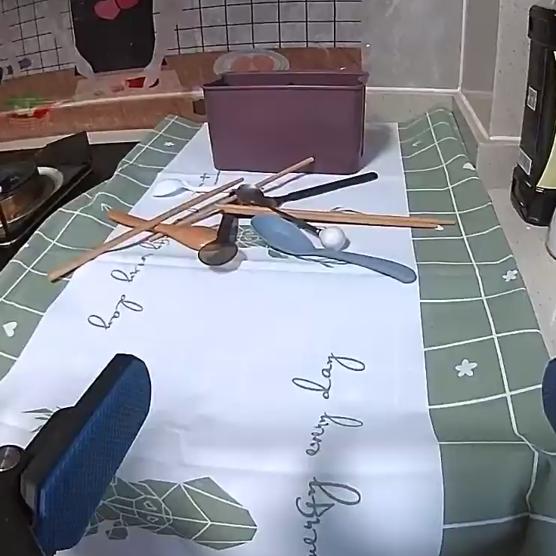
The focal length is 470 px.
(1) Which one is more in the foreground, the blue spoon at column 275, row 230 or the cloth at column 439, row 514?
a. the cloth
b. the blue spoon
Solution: a
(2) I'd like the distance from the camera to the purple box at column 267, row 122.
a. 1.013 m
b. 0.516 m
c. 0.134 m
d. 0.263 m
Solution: b
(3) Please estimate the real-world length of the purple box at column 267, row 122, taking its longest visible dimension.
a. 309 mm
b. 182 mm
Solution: b
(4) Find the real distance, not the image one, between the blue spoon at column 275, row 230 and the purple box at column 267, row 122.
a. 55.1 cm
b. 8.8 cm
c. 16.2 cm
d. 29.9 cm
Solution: c
